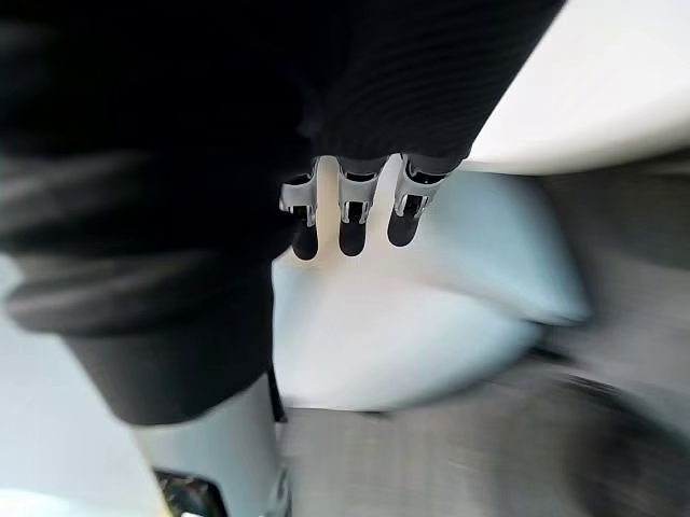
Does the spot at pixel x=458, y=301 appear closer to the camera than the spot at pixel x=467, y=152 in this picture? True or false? false
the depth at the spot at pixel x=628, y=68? Estimated at 17.1 cm.
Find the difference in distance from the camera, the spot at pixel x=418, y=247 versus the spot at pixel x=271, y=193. About 39.7 cm further away.
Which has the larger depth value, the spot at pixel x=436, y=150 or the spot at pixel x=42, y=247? The spot at pixel x=436, y=150.
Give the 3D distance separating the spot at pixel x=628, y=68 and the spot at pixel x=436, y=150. Straight line: 17.7 cm.
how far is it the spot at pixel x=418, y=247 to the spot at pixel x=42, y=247 I get 43.9 cm.
